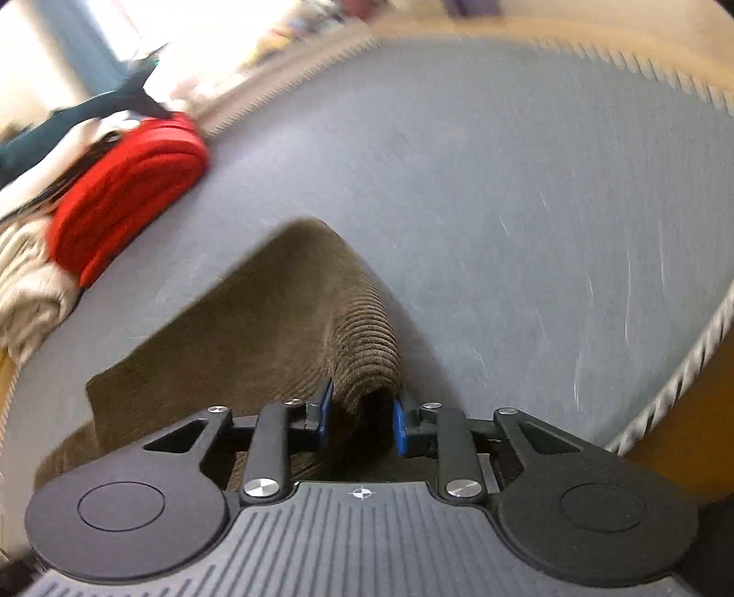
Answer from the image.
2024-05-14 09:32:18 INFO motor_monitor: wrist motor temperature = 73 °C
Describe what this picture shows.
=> A robotic gripper is closed around a fold of brownish-olive fabric on a flat grey surface with a braided edge, with more folded fabric items piled at the left.
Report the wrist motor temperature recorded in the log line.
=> 73 °C
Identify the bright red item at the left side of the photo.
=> It looks like a folded piece of red fabric, possibly a garment or towel.
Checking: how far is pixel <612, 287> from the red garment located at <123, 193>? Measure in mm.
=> about 1075 millimeters
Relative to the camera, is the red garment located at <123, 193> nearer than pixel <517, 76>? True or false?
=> false
